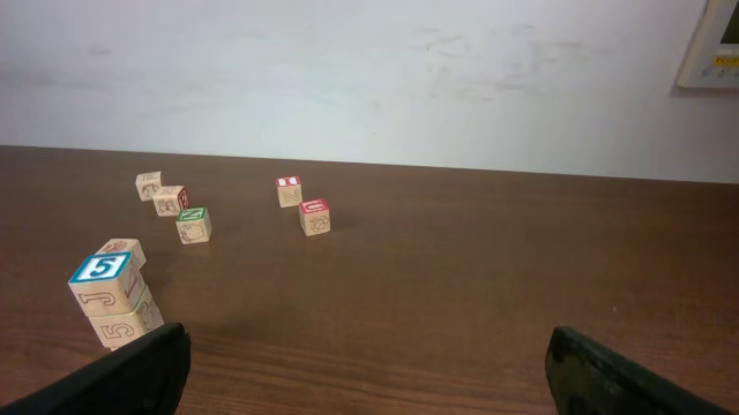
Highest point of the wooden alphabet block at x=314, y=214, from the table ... 32mm.
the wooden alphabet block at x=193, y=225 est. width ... 36mm.
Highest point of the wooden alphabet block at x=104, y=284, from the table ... 91mm.
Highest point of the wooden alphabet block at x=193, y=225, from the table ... 32mm.
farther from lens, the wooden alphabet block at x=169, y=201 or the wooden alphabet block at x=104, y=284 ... The wooden alphabet block at x=169, y=201.
